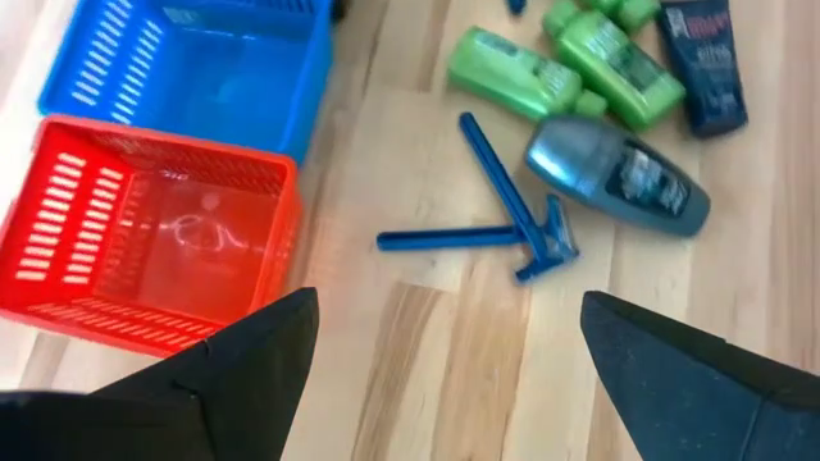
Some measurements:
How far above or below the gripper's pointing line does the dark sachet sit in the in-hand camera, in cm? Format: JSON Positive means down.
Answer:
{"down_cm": -7.5}
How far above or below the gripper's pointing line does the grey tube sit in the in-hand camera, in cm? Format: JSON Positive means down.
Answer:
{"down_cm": -0.9}
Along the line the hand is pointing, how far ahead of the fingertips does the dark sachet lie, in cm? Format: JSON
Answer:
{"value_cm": 18.5}
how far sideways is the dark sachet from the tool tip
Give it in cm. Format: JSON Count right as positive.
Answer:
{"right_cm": 17.1}
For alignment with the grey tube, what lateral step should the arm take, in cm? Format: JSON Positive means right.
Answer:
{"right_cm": 10.0}
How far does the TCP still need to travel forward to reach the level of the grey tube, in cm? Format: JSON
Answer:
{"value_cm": 12.8}
